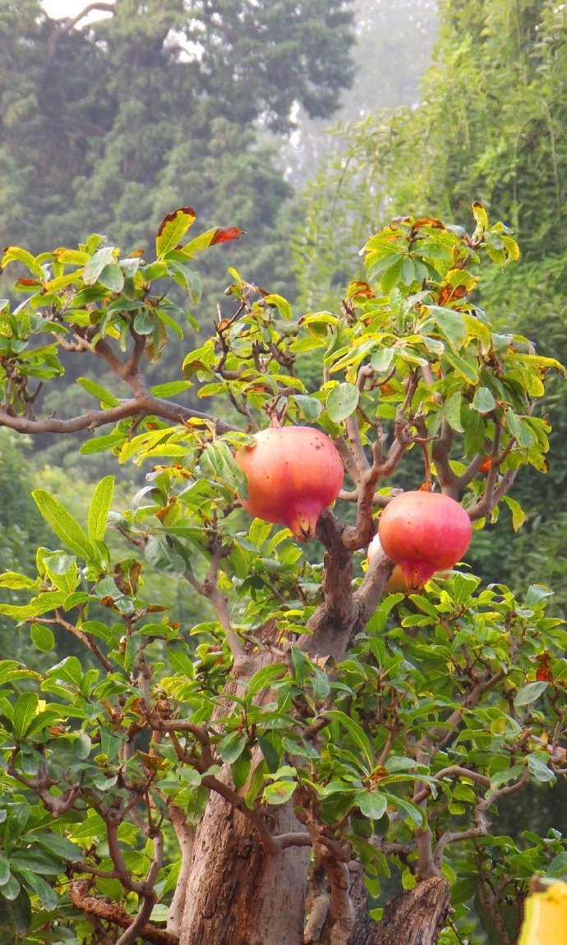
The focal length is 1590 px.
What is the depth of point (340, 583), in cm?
143.8
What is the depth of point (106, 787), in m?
1.31
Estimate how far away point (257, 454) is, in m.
1.30
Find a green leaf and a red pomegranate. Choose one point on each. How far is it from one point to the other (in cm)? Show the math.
Green leaf: pixel (100, 509), depth ≈ 133.3 cm
Red pomegranate: pixel (291, 477), depth ≈ 128.4 cm
Difference in the image plane ≈ 16.2 cm
Depth difference = 133.3 - 128.4 = 4.9 cm
Distance = √(difference in the image plane² + depth difference²) = √(16.2² + 4.9²) = 16.9 cm
